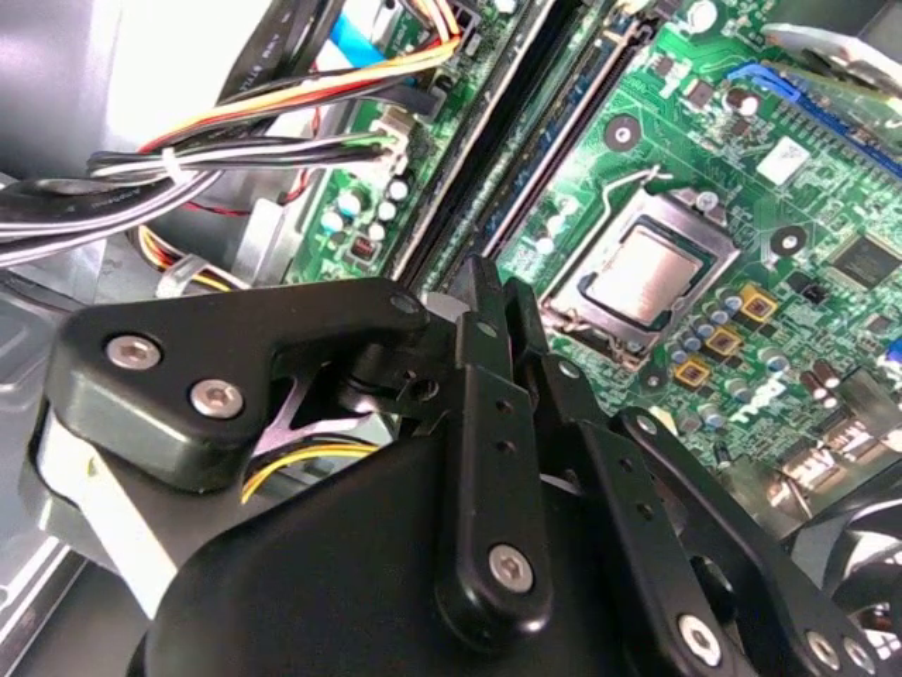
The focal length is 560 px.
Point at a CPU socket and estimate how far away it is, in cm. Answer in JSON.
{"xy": [634, 282], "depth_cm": 20.8}
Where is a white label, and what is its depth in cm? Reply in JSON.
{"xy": [784, 161], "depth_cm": 18.6}
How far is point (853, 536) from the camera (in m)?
0.202
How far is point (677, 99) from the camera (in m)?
0.178
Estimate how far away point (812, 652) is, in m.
0.079
